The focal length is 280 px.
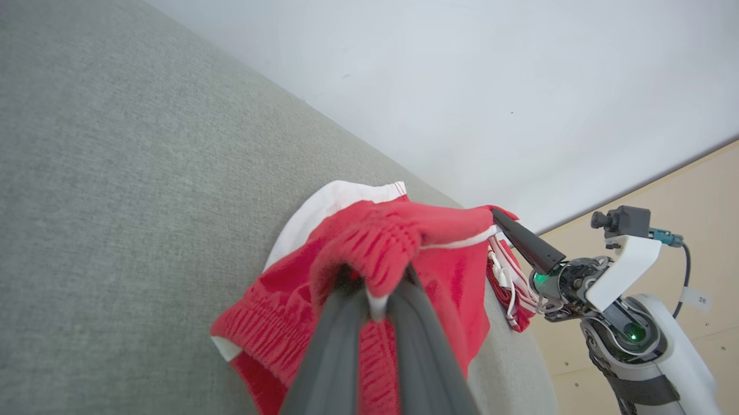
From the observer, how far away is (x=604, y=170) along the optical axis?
971 millimetres

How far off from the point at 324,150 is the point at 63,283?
22.0 cm

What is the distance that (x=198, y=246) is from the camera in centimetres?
14.8

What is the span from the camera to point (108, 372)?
0.328 ft

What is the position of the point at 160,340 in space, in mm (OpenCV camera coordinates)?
(-87, 59, 116)

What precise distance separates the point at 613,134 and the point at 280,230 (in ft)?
3.365

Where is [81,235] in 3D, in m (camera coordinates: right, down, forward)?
(-0.120, 0.015, 0.114)

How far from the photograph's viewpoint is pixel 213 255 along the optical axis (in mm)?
151

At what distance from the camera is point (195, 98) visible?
0.204 m

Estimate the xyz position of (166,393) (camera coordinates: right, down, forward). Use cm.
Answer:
(-8.0, 7.8, 11.0)

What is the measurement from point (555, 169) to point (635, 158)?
1.035 ft

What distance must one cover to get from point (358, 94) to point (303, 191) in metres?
0.387

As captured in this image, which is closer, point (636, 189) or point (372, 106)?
point (372, 106)

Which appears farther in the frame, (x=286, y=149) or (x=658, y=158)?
(x=658, y=158)

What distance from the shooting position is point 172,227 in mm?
143

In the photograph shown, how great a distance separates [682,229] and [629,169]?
0.970 ft

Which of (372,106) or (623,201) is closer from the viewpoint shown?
(372,106)

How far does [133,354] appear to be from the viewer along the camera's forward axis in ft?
0.354

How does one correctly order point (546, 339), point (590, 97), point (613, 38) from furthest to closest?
point (546, 339)
point (590, 97)
point (613, 38)

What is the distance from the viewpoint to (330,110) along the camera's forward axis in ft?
1.894

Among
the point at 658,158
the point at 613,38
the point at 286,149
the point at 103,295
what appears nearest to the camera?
the point at 103,295

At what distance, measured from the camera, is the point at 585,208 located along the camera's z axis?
118.2 centimetres

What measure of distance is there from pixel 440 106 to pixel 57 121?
60.8 centimetres
